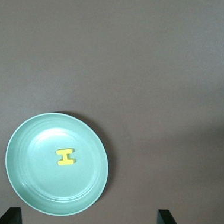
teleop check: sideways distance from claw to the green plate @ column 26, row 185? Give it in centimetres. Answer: left 14.6
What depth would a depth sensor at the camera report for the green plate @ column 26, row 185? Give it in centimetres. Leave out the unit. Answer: 45.8
